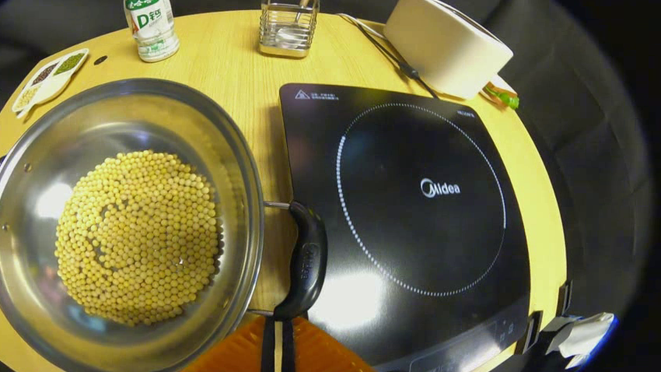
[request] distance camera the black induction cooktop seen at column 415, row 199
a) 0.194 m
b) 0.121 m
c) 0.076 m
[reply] a
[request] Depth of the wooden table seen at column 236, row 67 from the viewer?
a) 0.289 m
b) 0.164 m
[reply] a
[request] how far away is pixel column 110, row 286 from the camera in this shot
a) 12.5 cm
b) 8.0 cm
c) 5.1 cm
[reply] a
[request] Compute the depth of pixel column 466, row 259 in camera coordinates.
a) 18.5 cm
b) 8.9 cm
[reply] a
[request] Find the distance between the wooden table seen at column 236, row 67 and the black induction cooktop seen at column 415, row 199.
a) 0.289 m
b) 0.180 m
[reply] a
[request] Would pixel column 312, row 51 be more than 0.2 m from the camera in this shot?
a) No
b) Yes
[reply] b
